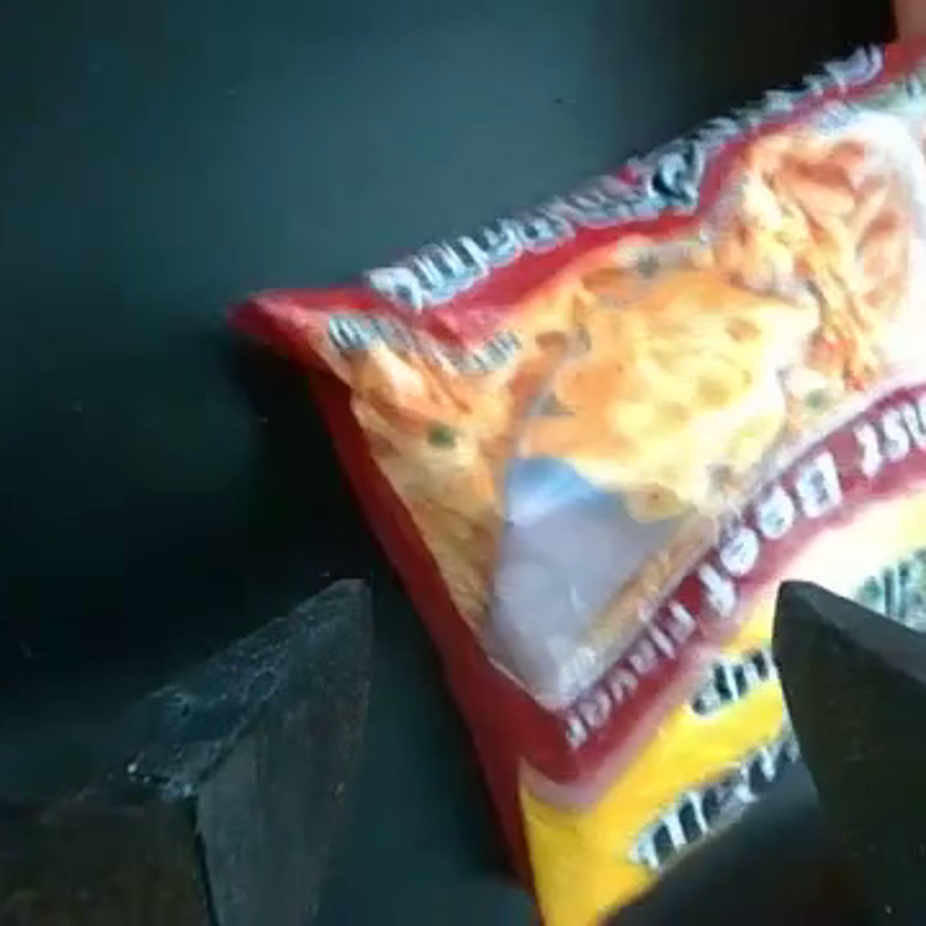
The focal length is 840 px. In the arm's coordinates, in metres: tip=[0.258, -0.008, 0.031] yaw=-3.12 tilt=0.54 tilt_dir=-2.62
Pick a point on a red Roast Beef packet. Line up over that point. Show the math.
Red Roast Beef packet: pixel (703, 490)
Where the gripper would land: (578, 615)
Gap right in the picture ≈ 0.015 m
Gap up in the picture ≈ 0.017 m
Picture right, in the arm's axes = (cos(yaw), sin(yaw)) = (cos(-3.12), sin(-3.12)) = (-1.000, -0.022)
Picture up, in the arm's axes = (-sin(yaw), cos(yaw)) = (0.022, -1.000)
Move = gap right × picture right + gap up × picture up = 0.015 × (-1.000, -0.022) + 0.017 × (0.022, -1.000) = (-0.015, -0.017) m
Target = tip + move = (0.258, -0.008) + (-0.015, -0.017) = (0.243, -0.025) m
Length of the move = √((-0.015)² + (-0.017)²) = 0.023 m
Lined up to begin with (within 0.02 m)? 0.023 ≥ 0.02, so no
